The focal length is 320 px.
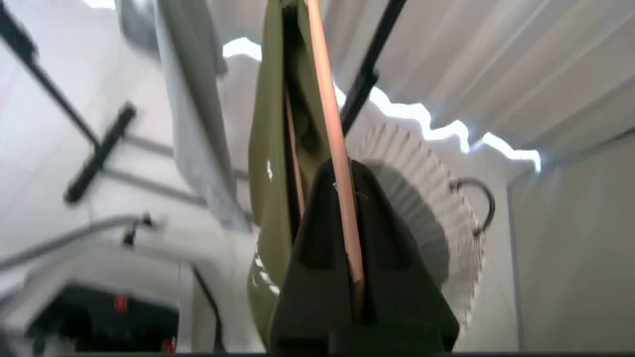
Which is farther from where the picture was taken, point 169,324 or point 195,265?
point 195,265

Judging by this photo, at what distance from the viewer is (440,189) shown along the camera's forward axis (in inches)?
35.62

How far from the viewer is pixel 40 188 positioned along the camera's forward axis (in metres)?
1.035

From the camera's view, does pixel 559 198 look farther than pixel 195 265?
Yes

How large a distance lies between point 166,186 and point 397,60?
3.357 ft

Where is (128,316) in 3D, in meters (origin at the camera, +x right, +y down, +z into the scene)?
(-0.441, 0.328, 0.732)

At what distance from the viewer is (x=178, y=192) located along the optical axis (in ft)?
3.711

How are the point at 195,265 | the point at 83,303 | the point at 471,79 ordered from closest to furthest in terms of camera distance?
the point at 83,303 → the point at 195,265 → the point at 471,79

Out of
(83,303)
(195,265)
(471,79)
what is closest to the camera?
(83,303)

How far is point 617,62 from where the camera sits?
107.6cm

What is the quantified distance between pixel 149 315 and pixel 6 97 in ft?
3.340

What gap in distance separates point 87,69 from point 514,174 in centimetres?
189.2

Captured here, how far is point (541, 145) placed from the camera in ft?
4.974

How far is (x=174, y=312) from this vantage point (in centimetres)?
75.4

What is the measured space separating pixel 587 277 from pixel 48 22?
2.212 meters

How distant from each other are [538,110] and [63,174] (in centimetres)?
183.4

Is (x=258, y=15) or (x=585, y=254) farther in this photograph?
(x=258, y=15)

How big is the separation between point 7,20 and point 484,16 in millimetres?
1266

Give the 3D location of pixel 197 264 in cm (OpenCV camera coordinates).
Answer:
(-39.4, 28.9, 104.8)

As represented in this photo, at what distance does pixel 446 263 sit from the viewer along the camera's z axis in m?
0.897

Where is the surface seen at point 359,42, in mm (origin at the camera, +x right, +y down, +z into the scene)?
(166, -531, 1262)

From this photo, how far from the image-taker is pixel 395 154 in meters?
0.966

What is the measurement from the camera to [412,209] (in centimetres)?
102.4
